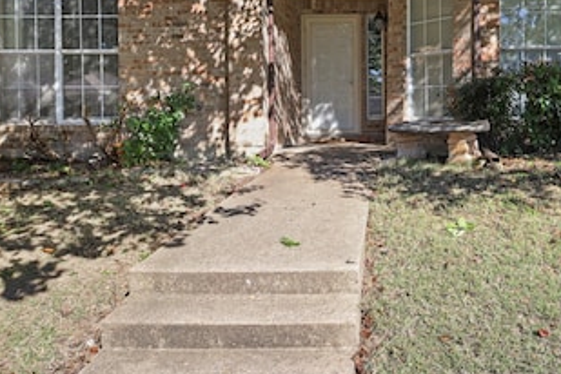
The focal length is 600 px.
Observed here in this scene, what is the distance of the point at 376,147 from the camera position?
10.4 meters

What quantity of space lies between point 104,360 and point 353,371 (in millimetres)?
1577

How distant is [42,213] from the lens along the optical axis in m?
6.97

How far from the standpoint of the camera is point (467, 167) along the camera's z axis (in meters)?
7.50

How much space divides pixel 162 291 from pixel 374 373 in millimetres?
1838

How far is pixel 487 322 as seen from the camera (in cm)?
389

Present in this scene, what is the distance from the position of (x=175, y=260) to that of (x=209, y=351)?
105 cm

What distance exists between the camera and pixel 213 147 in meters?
9.45

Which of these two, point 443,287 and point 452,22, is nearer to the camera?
point 443,287

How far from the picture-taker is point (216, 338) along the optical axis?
4147 mm

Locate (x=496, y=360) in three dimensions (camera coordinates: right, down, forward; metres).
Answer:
(1.30, 1.04, 3.53)

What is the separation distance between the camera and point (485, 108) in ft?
27.9

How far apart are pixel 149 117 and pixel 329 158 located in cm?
268

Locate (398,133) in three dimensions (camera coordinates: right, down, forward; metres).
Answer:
(1.66, -0.75, 8.27)

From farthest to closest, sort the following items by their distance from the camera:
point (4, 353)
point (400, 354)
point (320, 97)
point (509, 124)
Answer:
1. point (320, 97)
2. point (509, 124)
3. point (4, 353)
4. point (400, 354)

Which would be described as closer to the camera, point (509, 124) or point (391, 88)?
point (509, 124)

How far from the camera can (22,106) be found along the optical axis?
10.0 metres

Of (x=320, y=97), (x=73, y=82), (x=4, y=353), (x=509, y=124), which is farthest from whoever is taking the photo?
(x=320, y=97)

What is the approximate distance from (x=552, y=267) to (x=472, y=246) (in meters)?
0.72

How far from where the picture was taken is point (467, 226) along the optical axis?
17.8 feet

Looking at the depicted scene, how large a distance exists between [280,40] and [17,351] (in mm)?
7469

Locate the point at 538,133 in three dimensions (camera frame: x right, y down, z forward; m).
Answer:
(3.67, -0.75, 8.09)

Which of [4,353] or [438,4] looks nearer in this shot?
[4,353]
